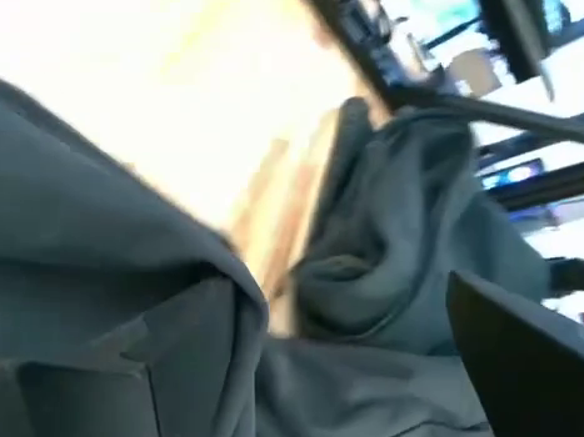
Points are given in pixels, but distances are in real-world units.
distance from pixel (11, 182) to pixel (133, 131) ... 3.4 inches.
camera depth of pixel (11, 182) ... 6.0 inches.
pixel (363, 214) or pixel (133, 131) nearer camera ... Pixel (133, 131).
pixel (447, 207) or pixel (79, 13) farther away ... Pixel (447, 207).
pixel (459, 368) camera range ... 10.2 inches.
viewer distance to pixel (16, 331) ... 6.2 inches.
